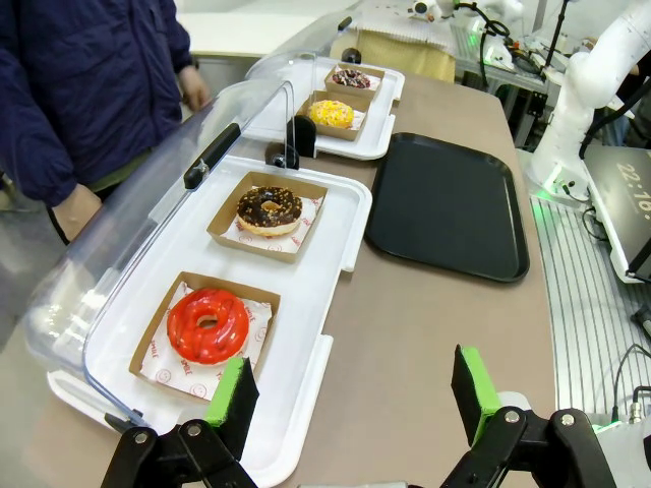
**Question:** The surface at (573, 390) from the surface at (420, 376), distance? In centimeters, please.
**Answer:** 33.7 centimeters

**Question:** So how far away from us is the surface at (420, 376) in this picture? In centimeters, please.
**Answer:** 39.7 centimeters

**Question:** how far away is the surface at (399, 34) from the camera in this shot
In centimeters, please.
**Answer:** 145.6 centimeters

**Question:** Check which of the surface at (143, 42) and the surface at (239, 314) is farther from the camera.
**Answer:** the surface at (143, 42)

